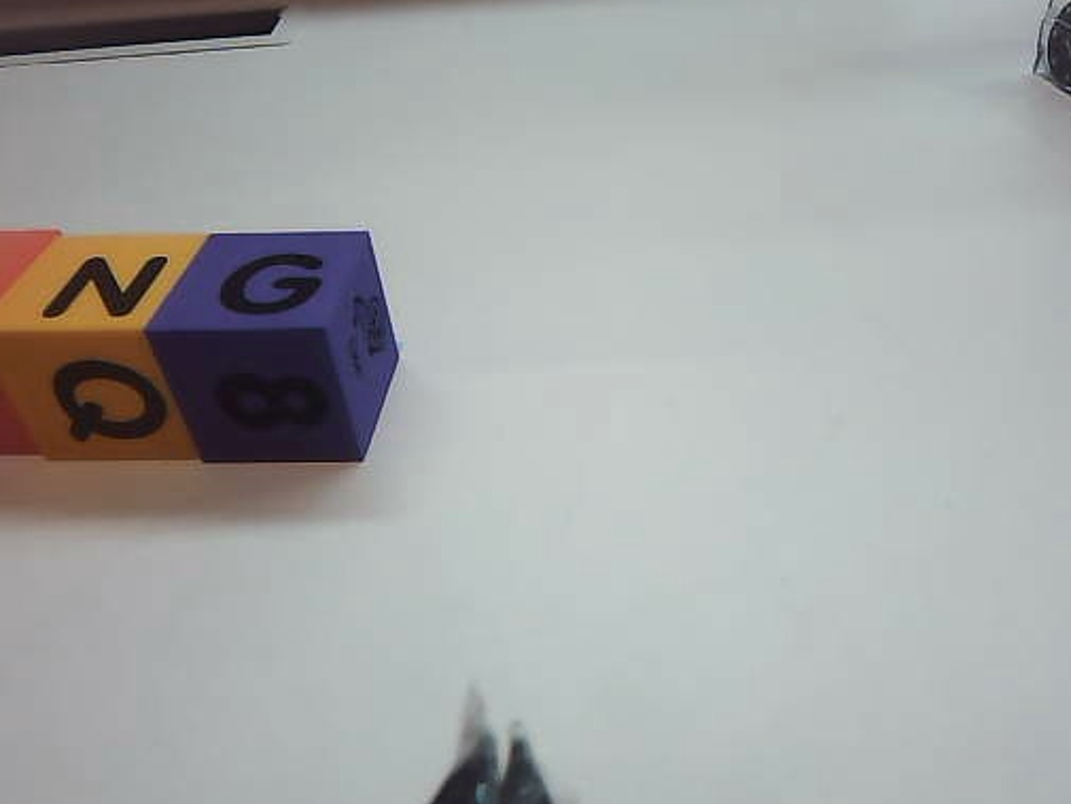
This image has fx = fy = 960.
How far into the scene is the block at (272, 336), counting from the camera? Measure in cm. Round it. 27 cm
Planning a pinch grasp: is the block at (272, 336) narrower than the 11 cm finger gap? Yes
